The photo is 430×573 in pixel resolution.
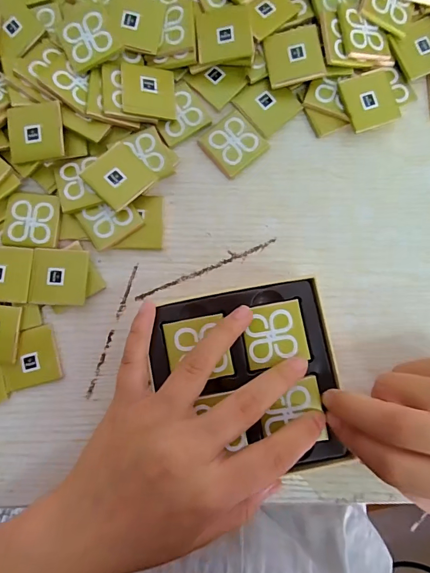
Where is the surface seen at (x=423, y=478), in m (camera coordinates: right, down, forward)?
(0.095, 0.088, 0.179)

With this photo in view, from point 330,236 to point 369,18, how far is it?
146mm

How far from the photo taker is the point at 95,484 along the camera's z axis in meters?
0.189

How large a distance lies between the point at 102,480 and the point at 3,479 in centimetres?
9.4

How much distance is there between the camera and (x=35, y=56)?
0.805 feet

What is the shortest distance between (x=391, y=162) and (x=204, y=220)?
135mm

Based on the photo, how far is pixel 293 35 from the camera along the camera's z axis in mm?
255

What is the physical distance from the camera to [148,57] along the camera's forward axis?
25.7 centimetres

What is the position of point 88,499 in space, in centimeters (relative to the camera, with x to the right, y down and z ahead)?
(-6.2, 10.5, 18.7)

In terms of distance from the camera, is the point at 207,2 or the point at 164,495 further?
the point at 207,2

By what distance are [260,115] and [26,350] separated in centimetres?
22.2

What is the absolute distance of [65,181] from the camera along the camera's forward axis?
0.808ft

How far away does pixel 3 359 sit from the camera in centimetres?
23.8

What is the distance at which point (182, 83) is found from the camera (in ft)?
0.867

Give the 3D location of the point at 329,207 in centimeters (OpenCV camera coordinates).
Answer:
(7.8, -5.4, 26.1)

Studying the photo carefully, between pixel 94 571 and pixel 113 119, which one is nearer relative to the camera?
pixel 94 571

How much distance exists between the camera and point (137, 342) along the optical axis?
205 millimetres

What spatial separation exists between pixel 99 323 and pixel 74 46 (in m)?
0.181

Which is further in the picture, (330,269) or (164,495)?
(330,269)

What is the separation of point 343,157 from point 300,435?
184 mm

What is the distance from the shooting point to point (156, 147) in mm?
253
